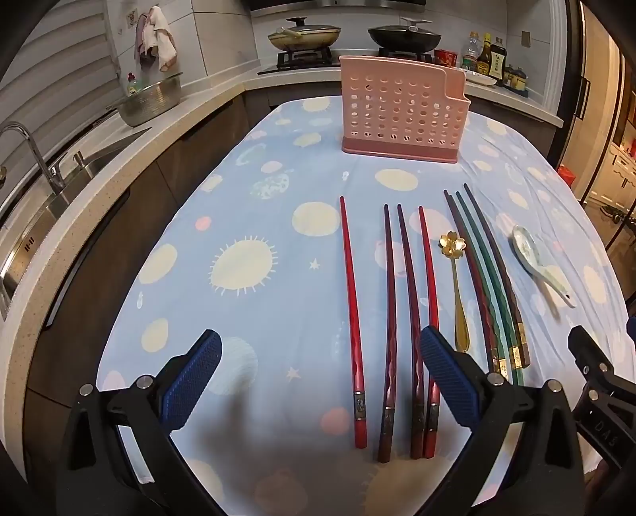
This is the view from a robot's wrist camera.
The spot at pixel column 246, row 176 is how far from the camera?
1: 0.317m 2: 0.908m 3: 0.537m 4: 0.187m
1
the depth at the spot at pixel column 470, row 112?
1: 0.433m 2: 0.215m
1
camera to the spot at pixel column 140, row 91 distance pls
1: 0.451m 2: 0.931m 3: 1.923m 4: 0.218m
1
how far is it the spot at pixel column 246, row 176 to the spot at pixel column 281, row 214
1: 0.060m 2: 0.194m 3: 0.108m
3
